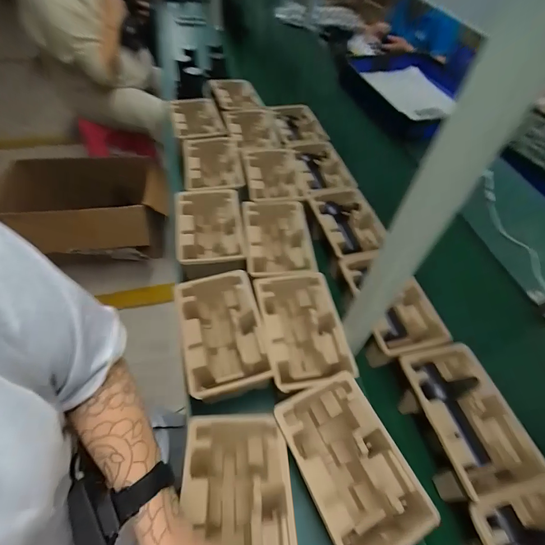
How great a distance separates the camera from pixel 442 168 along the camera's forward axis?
30.0cm

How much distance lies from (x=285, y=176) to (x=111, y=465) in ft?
2.535

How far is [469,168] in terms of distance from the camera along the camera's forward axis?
290mm

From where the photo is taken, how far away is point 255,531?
0.395 meters

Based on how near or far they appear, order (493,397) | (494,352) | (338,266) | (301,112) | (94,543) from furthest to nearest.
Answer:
(301,112) > (494,352) > (338,266) > (493,397) > (94,543)

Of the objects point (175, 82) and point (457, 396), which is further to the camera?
point (175, 82)

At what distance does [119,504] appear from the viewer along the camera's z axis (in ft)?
0.991

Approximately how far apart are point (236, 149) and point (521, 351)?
90.3cm

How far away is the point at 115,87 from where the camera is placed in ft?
4.090

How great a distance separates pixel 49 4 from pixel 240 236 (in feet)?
3.465

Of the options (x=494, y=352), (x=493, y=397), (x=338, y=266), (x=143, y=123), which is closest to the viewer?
(x=493, y=397)

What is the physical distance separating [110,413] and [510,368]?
35.06 inches

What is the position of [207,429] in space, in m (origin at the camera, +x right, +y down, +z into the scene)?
(-0.102, 0.245, 0.493)

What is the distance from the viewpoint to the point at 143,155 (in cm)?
159.3

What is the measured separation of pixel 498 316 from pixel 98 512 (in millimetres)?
884

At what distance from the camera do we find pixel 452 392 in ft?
1.876

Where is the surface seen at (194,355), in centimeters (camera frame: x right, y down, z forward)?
(-13.3, 14.3, 54.3)

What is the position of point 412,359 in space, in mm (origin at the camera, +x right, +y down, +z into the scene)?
(257, 160, 579)

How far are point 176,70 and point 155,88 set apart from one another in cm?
28.4

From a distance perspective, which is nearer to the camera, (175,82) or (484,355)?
(484,355)

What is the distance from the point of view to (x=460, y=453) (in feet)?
1.580

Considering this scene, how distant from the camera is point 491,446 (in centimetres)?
52.4

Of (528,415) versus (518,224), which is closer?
(528,415)
